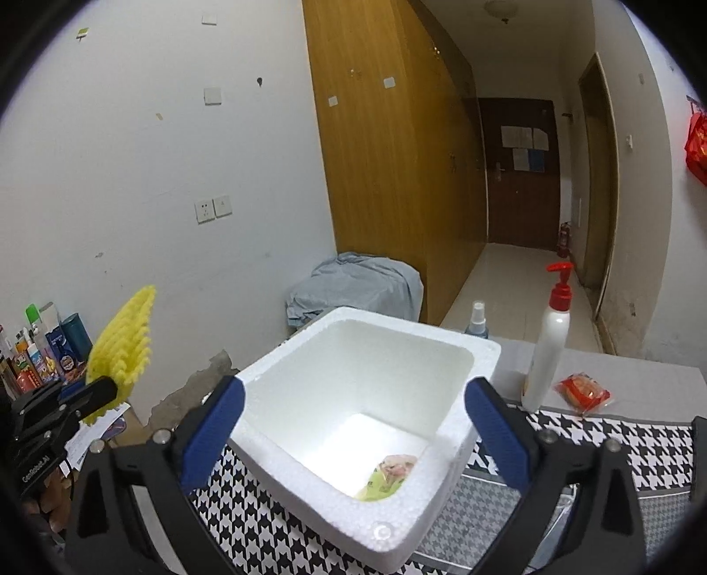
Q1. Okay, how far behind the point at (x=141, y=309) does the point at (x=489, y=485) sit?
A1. Estimated 3.5 inches.

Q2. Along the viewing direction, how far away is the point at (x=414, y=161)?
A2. Close to 46.9 inches.

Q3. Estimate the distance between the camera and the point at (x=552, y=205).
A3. Approximately 105.7 inches.

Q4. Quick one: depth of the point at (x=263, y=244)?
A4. Around 48.9 inches.

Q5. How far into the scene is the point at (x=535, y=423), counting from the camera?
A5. It's 10.7 inches away.

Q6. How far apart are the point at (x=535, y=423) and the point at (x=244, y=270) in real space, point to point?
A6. ~47.8 inches

